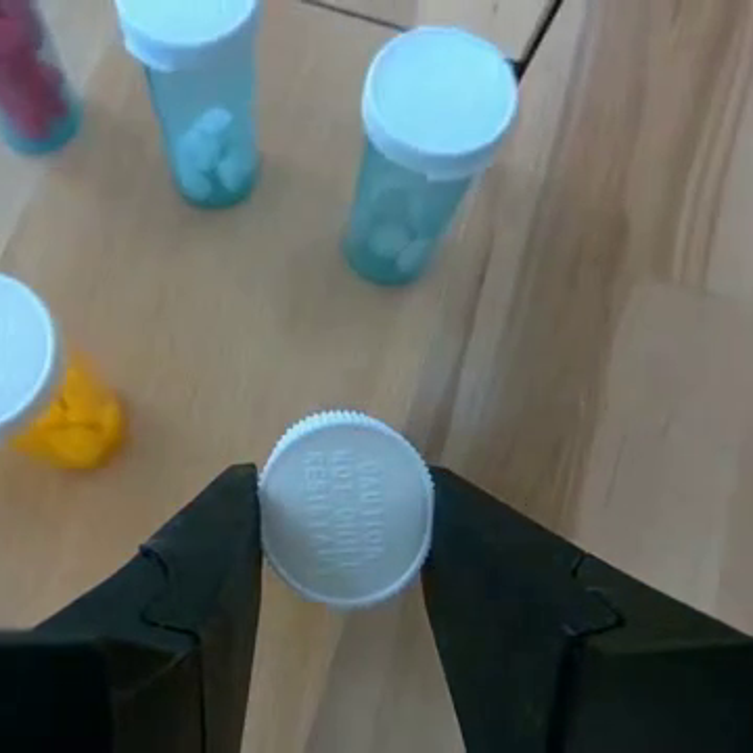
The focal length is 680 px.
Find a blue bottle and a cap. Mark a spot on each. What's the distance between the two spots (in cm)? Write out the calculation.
Blue bottle: at (440, 86), depth ≈ 11.3 cm
Cap: at (348, 482), depth ≈ 9.5 cm
Offset across the image ≈ 6.6 cm
Depth offset = 11.3 - 9.5 = 1.8 cm
Distance = √(offset across the image² + depth offset²) = √(6.6² + 1.8²) = 6.8 cm
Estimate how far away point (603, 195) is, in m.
0.23
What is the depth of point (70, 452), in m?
0.15
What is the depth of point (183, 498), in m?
0.15
